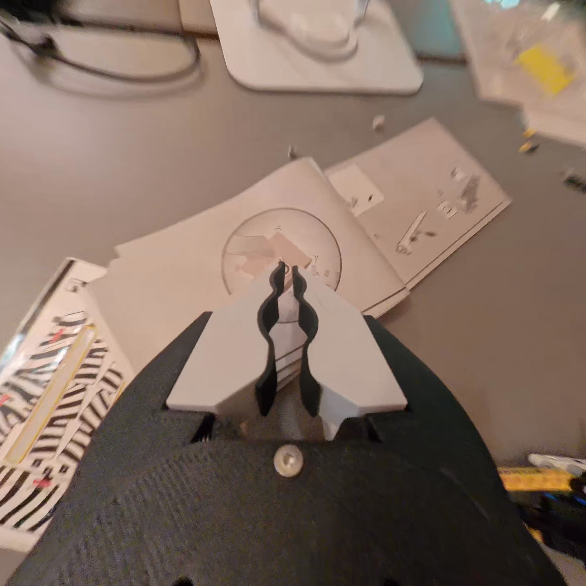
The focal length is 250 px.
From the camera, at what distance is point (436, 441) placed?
5.7 centimetres

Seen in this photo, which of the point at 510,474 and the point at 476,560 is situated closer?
the point at 476,560

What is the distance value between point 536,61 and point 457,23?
13.1cm

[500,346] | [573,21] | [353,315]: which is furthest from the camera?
[573,21]

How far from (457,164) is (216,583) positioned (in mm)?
344

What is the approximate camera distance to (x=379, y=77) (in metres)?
0.276

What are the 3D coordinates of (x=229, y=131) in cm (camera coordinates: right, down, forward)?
(-5.7, -14.4, 22.0)

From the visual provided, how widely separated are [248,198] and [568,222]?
0.348 meters

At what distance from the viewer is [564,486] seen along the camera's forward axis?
0.141 m

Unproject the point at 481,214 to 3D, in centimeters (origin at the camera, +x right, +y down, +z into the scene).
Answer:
(18.9, -7.9, 24.7)

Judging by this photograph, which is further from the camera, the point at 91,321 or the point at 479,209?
the point at 479,209

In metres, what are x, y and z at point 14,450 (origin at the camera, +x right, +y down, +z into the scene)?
(-0.146, 0.082, 0.129)

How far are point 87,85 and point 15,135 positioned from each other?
69 millimetres

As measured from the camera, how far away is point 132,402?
0.212 feet

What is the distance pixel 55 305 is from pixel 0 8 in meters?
0.277

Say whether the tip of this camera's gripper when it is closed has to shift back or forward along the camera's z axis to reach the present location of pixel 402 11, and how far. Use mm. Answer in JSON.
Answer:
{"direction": "forward", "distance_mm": 179}

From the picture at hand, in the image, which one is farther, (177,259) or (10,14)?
(10,14)

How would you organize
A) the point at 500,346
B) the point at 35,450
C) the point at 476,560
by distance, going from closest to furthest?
the point at 476,560 → the point at 35,450 → the point at 500,346

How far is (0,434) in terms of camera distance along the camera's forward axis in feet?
0.426

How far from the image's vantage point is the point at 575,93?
355 mm

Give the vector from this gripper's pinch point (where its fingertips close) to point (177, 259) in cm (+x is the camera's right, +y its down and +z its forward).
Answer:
(-8.0, -0.9, 1.8)

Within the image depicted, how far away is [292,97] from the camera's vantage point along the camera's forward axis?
24.7 centimetres

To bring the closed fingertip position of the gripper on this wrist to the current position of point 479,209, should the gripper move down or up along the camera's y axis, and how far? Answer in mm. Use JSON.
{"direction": "up", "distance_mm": 69}

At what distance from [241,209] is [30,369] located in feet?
0.526

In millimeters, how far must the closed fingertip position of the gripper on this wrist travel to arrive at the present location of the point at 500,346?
192

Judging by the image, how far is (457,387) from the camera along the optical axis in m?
0.189

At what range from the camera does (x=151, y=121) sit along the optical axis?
207mm
